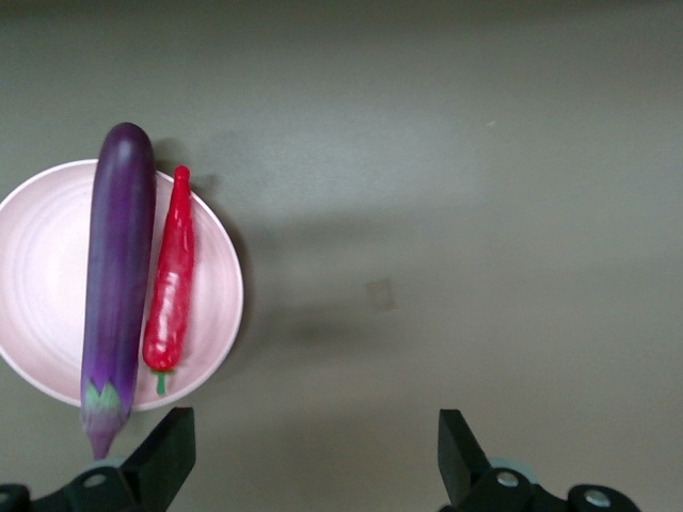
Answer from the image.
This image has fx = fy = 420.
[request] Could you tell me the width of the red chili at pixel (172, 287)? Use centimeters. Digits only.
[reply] 2.6
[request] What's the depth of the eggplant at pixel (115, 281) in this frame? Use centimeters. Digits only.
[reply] 29.0
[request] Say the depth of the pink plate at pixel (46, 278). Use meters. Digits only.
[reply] 0.332
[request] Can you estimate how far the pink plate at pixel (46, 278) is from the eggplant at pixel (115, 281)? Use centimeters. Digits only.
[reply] 9.0
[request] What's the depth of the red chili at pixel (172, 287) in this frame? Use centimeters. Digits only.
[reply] 31.6
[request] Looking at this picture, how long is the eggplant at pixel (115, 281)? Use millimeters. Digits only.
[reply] 247
